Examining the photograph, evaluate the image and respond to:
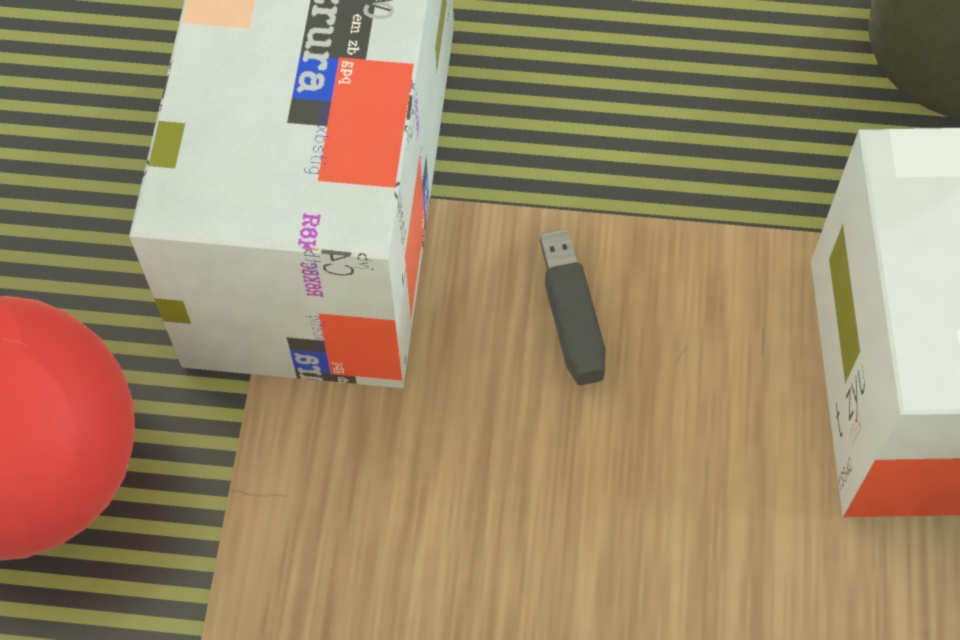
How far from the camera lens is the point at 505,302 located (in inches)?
17.84

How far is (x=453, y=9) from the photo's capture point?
500 mm

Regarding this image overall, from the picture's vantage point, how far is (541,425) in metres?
0.436

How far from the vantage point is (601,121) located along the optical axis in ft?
1.577

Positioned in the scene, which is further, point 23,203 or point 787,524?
point 23,203

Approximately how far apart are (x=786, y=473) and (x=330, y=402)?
12.4 centimetres

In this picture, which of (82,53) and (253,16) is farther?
(82,53)

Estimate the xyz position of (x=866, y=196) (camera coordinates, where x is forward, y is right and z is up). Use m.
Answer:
(0.391, 0.093, 0.030)

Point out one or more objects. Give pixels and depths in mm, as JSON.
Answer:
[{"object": "box", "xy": [294, 184], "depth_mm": 385}]

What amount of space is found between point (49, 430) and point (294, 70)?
0.345 ft

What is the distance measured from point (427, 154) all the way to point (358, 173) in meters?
0.065

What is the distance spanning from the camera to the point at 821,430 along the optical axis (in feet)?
1.427

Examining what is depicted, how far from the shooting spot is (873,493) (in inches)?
16.05

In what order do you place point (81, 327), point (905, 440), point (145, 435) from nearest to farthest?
point (905, 440) < point (81, 327) < point (145, 435)

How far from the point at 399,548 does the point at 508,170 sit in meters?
0.119

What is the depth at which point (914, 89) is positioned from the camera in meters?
0.478

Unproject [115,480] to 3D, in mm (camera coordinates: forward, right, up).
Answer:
(400, -90, -40)

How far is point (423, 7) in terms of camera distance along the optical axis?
40.8 cm
